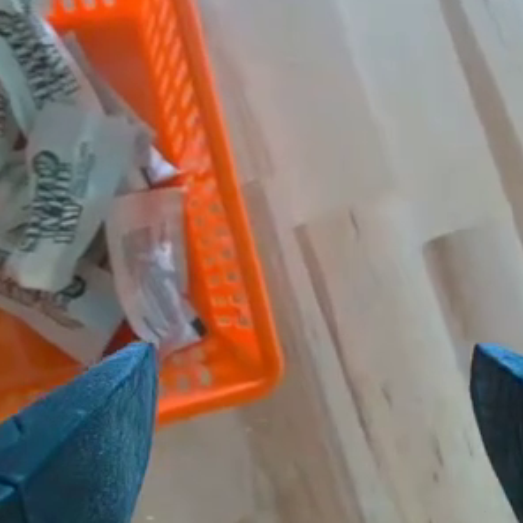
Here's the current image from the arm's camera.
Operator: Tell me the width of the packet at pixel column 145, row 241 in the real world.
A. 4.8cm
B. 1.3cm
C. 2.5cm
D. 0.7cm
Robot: C.
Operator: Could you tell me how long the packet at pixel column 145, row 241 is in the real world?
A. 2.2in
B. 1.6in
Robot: A.
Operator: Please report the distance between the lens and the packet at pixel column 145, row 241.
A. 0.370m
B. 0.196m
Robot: B.
